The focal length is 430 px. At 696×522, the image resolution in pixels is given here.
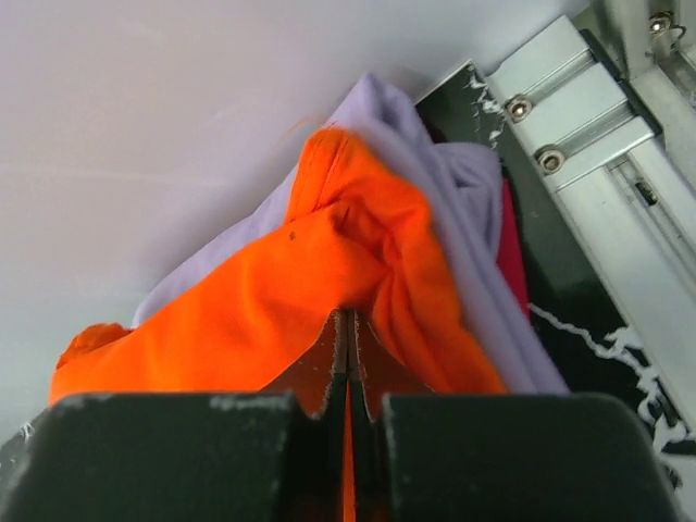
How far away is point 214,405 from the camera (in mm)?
34

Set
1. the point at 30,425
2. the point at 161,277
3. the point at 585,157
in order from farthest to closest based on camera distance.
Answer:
the point at 30,425, the point at 161,277, the point at 585,157

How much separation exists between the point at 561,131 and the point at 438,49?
6.3 centimetres

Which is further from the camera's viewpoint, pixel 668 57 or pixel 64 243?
pixel 64 243

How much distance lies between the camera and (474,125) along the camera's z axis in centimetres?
18.5

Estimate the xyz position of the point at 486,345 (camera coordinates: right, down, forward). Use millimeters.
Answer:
(41, 24, 129)

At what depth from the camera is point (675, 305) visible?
0.15 metres

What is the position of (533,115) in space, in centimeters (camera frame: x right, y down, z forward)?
(8.0, -6.6, 18.7)

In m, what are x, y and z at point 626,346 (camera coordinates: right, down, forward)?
(0.093, 0.027, 0.143)

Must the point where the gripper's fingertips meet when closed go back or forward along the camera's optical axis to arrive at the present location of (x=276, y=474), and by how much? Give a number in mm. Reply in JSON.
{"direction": "back", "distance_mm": 117}

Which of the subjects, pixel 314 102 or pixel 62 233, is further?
pixel 62 233

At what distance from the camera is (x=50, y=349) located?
1.083 feet

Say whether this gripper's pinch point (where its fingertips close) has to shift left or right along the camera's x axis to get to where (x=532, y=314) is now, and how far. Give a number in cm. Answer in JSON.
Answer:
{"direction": "right", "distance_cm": 7.1}

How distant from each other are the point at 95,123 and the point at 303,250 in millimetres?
95

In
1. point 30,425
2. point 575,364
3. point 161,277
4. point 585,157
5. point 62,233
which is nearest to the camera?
point 575,364

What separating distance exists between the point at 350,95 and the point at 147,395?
0.492ft

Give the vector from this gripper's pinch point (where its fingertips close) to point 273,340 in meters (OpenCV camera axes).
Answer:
(-0.026, 0.007, 0.000)

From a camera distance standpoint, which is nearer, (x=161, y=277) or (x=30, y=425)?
(x=161, y=277)

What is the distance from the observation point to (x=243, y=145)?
194 mm

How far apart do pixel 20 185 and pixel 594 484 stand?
0.22m

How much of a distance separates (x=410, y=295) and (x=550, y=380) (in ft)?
0.16

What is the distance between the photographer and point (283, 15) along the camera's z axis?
0.14m

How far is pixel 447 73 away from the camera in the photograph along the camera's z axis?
0.631ft

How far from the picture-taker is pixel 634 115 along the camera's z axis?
0.545 ft

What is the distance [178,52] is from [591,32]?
0.544ft

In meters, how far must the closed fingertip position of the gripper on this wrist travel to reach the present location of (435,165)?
0.06

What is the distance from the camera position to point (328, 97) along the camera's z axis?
18.4cm
